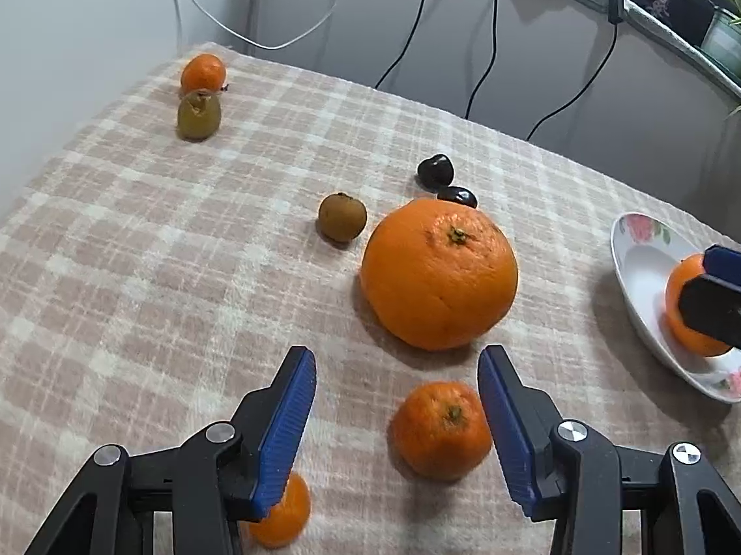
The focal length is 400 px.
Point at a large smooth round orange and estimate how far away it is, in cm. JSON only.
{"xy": [437, 270], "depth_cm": 16.2}
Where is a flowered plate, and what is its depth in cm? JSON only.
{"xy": [647, 250], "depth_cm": 29.7}
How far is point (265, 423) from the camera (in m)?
0.081
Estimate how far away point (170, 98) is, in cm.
26.2
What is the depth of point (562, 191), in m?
0.345
